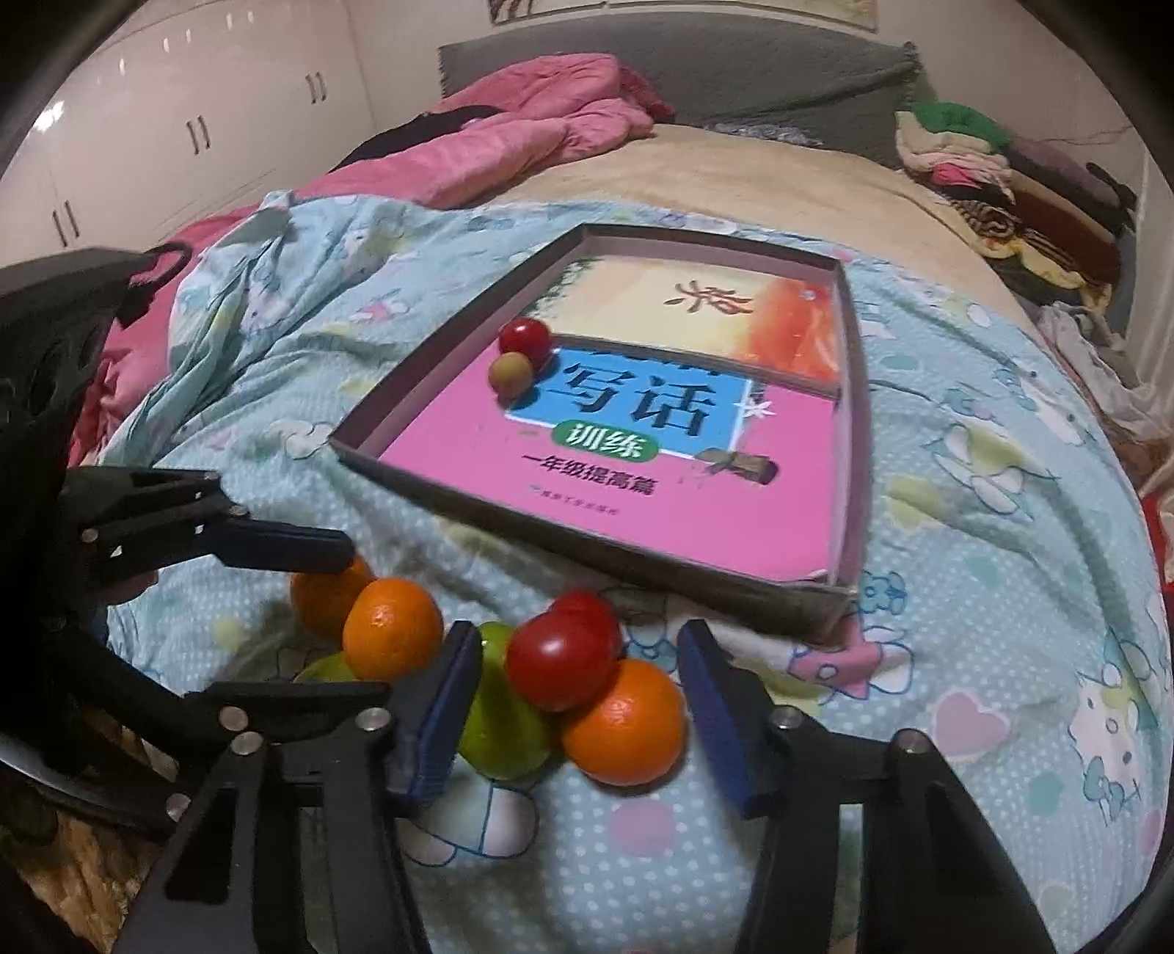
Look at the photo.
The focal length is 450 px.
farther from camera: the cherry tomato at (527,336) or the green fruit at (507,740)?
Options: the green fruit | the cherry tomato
the cherry tomato

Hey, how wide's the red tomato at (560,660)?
30 mm

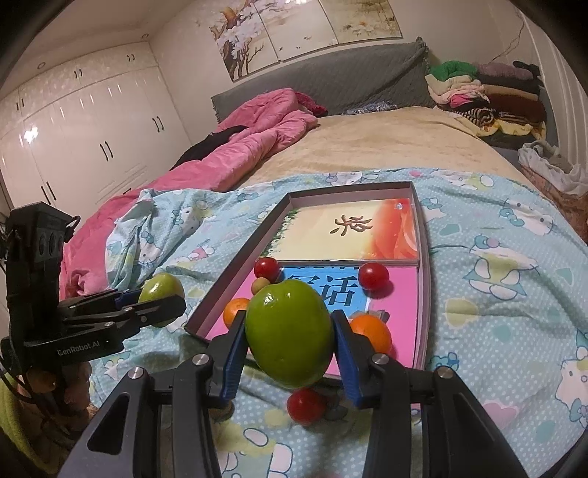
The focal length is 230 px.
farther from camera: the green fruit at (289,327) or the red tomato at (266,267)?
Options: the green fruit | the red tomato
the red tomato

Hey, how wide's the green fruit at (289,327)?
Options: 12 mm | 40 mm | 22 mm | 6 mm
40 mm

